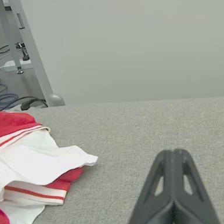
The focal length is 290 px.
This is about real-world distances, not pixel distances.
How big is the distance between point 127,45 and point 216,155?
0.431 metres

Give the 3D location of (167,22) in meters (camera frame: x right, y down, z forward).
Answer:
(0.122, -0.195, 0.628)

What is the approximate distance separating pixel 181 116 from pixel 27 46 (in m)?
0.491

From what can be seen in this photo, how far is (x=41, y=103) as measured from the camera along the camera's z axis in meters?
1.284

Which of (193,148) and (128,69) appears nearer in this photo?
(193,148)

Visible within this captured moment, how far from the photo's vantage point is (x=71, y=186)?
323mm

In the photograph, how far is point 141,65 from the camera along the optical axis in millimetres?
702

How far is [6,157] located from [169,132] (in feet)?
0.640

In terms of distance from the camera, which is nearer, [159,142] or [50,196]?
[50,196]

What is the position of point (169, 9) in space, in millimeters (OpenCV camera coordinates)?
(124, -217, 613)

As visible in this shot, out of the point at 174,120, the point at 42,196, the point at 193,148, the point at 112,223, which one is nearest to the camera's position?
the point at 112,223

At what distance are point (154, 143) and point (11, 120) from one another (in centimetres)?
18.9

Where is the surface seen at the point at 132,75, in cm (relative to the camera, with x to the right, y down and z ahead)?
(5.1, -9.1, 72.3)

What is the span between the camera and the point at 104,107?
48.6cm

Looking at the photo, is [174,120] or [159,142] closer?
[159,142]

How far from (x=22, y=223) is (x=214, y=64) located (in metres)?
0.534

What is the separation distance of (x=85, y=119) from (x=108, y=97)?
33.3 centimetres

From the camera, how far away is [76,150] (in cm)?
34.4

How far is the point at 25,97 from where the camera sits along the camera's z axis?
1.411 metres

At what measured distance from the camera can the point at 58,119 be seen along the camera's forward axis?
0.470 metres

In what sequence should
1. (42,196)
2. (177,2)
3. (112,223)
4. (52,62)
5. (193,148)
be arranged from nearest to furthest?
(112,223)
(42,196)
(193,148)
(177,2)
(52,62)

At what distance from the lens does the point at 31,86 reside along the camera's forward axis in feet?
5.045

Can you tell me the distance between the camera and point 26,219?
29.2 cm
